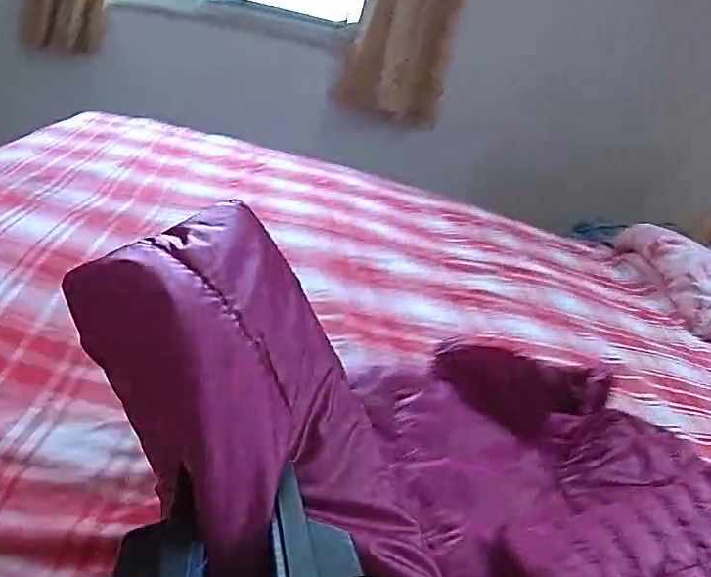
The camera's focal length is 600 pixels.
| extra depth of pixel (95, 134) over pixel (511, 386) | 24.2 in |
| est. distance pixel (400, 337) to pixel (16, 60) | 82.3 in |
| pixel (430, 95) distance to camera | 83.2 in |
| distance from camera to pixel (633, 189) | 93.3 in |
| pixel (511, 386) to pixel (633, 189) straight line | 86.7 in |
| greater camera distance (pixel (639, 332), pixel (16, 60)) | pixel (16, 60) |
